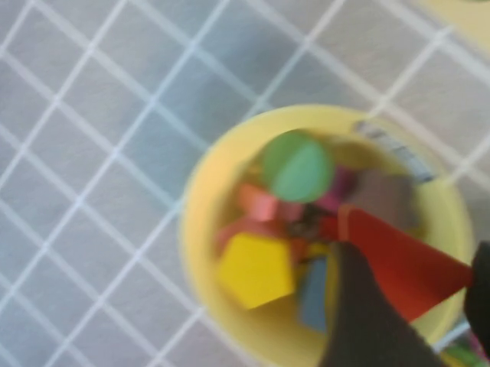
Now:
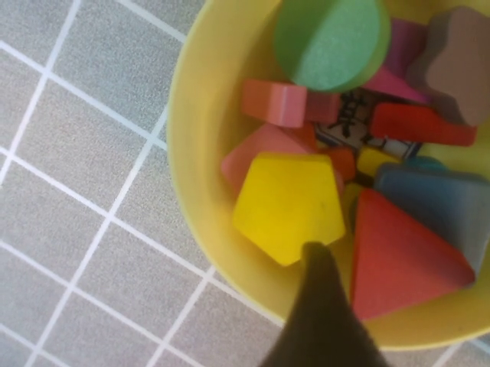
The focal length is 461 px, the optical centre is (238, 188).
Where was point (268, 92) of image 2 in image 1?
[253, 194]
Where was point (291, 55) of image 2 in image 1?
[271, 174]
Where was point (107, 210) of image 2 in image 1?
[136, 251]
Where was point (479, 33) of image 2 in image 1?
[383, 184]
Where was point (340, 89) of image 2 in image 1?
[297, 201]
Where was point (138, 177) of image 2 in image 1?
[163, 231]
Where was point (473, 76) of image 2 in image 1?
[377, 209]
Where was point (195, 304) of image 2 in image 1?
[186, 330]
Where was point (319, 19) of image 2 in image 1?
[289, 157]
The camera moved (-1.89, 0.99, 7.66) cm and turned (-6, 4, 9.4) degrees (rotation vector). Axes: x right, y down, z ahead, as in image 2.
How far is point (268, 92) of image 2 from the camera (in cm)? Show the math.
In image 1: (253, 194)
Lens distortion: small
Without the rotation = (253, 194) rotated by (6, -4, -9.4) degrees = (218, 146)
Parallax in y = 146 - 92 = 54 px
Pixels from centre = 146 - 188 = -42 px
Depth = (focal length × move down - pixels from centre × move ahead) / parallax = (461 × 0.99 - (-42) × 7.66) / 54 = (456.39 - (-321.72)) / 54 = 778.11 / 54 = 14.4 cm
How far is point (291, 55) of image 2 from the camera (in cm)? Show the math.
In image 1: (271, 174)
Lens distortion: small
Without the rotation = (271, 174) rotated by (6, -4, -9.4) degrees = (232, 123)
Parallax in y = 123 - 55 = 68 px
Pixels from centre = 123 - 188 = -65 px
Depth = (focal length × move down - pixels from centre × move ahead) / parallax = (461 × 0.99 - (-65) × 7.66) / 68 = (456.39 - (-497.9)) / 68 = 954.29 / 68 = 14.0 cm
